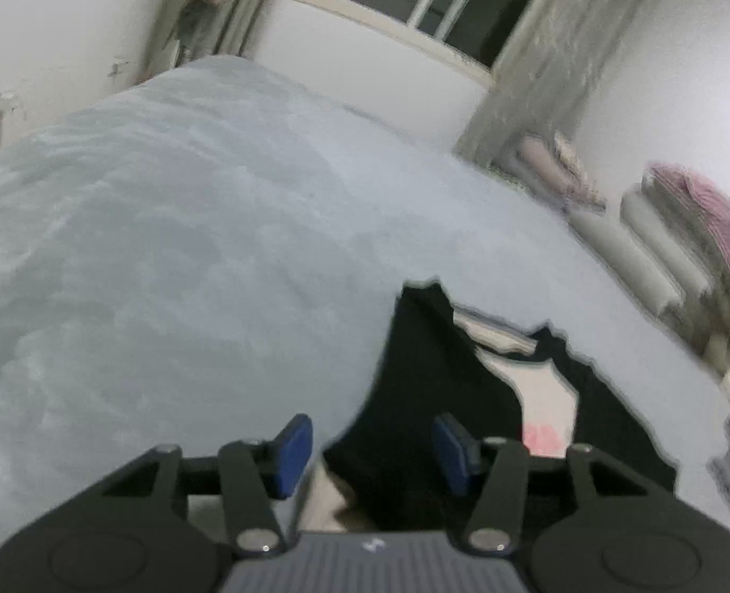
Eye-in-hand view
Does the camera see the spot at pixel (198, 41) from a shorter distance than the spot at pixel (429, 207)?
nope
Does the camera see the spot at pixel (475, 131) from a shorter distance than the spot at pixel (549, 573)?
nope
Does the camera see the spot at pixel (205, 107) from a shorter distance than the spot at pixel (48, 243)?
nope
